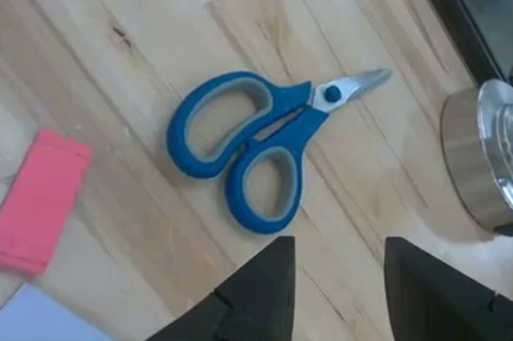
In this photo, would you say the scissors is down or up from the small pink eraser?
up
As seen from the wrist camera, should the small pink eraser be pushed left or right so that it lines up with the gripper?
right
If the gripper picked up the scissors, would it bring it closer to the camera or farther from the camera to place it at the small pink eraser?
closer
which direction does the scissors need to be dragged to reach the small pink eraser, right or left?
left
